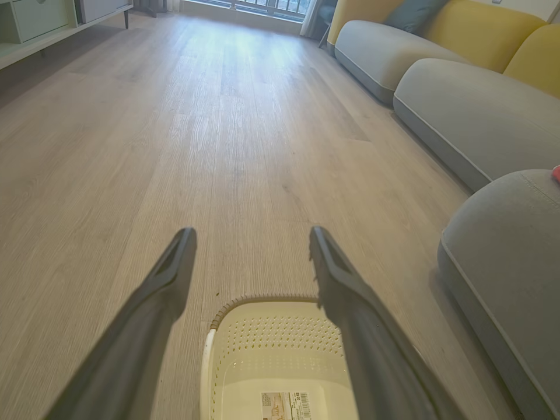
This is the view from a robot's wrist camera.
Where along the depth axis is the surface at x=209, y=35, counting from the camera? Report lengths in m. 2.411 m
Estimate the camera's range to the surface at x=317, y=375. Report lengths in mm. 516 mm
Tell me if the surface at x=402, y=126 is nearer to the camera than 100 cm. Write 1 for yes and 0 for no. 0
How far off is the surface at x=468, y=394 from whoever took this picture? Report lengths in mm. 566 mm
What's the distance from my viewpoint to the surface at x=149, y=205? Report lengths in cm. 75.8 cm
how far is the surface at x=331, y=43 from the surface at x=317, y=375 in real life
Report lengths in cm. 295.3 cm
